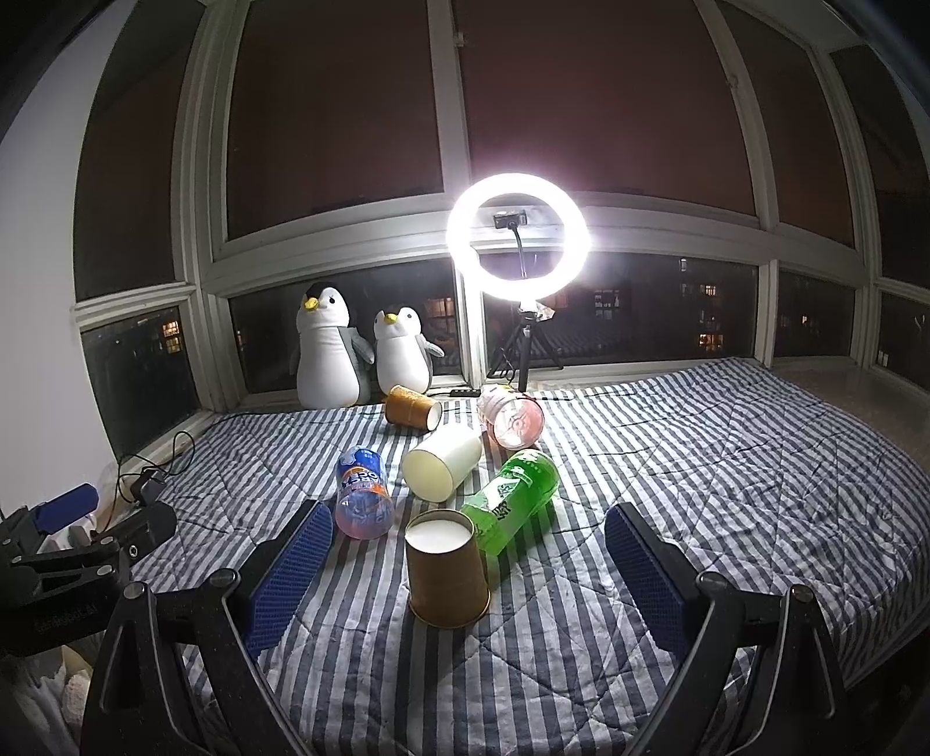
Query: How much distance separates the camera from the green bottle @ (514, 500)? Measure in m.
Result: About 0.348m.
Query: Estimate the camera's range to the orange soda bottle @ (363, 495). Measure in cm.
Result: About 36.6cm.
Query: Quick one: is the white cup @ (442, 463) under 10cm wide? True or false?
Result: True.
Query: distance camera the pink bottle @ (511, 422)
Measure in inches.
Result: About 20.8in.
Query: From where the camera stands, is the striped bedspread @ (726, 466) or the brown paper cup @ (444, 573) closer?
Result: The brown paper cup.
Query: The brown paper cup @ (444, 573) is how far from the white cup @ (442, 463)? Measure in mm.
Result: About 181mm.
